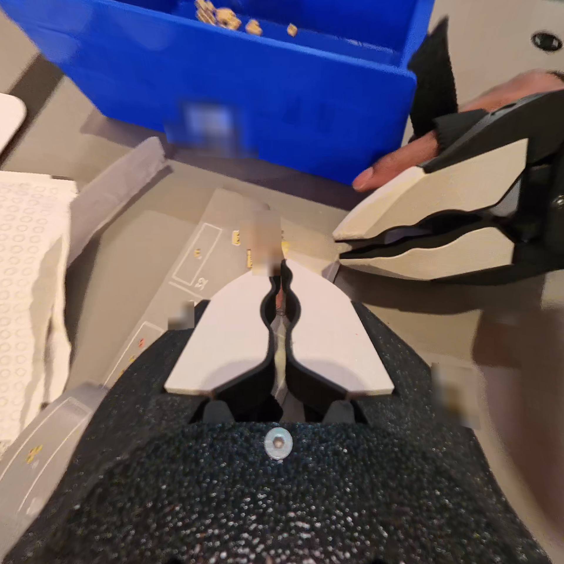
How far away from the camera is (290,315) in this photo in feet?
0.335

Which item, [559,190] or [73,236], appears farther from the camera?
[73,236]

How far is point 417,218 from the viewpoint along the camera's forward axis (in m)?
0.126

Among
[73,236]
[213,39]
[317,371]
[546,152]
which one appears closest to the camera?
[317,371]

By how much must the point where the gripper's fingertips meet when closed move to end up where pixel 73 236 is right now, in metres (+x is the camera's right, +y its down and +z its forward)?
(-0.163, -0.025, 0.044)

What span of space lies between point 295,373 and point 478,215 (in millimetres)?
141

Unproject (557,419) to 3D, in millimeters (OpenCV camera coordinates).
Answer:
(199, 99, 171)

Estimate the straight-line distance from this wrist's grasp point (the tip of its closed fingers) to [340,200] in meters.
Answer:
0.113

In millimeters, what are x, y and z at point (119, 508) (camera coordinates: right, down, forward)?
(-28, 39, 41)

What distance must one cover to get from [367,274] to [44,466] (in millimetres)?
238

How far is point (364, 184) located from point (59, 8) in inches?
8.49

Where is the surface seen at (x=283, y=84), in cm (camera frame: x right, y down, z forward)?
(0.1, -12.1, 14.5)

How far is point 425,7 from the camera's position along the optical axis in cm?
21.0

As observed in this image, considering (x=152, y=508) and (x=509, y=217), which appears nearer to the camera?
(x=152, y=508)

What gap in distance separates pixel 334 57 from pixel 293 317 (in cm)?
13.5

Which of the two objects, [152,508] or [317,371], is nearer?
[152,508]

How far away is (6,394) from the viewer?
6.21 inches

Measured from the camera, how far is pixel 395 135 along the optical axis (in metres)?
0.155

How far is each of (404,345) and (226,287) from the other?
0.071 meters

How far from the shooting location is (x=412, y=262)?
0.140 meters

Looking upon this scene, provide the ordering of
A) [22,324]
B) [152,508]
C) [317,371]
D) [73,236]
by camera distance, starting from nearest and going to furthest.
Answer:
[152,508]
[317,371]
[22,324]
[73,236]

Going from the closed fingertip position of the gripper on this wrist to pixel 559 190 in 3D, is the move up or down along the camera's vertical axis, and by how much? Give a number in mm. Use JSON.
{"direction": "up", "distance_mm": 32}

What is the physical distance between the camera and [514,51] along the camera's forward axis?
26.9 cm

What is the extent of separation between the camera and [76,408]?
14.1 centimetres

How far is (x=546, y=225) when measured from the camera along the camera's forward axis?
4.67 inches

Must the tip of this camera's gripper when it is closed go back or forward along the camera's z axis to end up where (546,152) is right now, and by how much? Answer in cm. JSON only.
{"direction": "back", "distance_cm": 3.8}

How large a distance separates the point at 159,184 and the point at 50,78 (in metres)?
0.188
